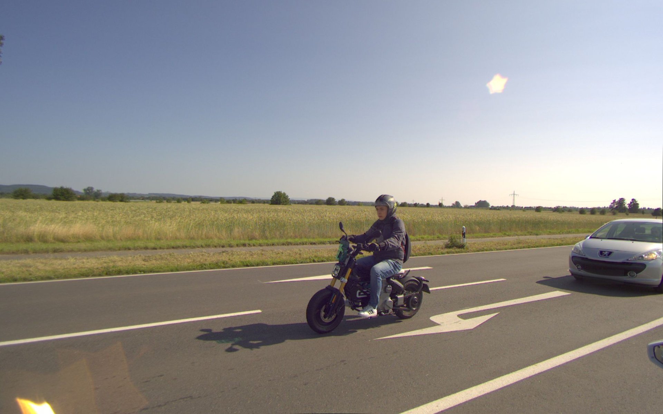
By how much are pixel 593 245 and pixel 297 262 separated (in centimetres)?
717

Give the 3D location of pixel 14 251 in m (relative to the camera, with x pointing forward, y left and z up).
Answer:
(11.78, 11.07, -1.40)

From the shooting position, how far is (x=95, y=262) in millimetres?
9083

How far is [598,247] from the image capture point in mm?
7057

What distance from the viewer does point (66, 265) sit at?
8.17 meters

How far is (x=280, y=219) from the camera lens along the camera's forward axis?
19906 millimetres

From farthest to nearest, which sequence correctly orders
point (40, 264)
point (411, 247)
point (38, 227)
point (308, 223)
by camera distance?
point (308, 223)
point (38, 227)
point (40, 264)
point (411, 247)

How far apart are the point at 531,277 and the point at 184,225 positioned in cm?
1589

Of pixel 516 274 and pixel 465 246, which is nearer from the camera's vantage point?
pixel 516 274

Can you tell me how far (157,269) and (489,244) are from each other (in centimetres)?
1305

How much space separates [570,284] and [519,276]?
3.48 ft

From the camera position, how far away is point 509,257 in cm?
1152

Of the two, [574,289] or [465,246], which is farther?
[465,246]

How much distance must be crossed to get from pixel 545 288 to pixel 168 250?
10.8 meters

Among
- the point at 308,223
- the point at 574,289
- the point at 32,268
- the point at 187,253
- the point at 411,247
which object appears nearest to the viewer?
the point at 411,247

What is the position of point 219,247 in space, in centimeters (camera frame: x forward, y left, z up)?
(1381, 467, -149)

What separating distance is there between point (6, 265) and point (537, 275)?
42.6 ft

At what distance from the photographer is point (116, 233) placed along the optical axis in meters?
15.3

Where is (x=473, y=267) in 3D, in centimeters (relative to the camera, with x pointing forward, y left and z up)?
(927, -381, -152)

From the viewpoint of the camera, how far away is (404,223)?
457cm

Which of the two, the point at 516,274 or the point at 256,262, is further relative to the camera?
the point at 256,262

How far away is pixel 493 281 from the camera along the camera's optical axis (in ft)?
24.6

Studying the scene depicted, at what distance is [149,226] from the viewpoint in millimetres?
16764
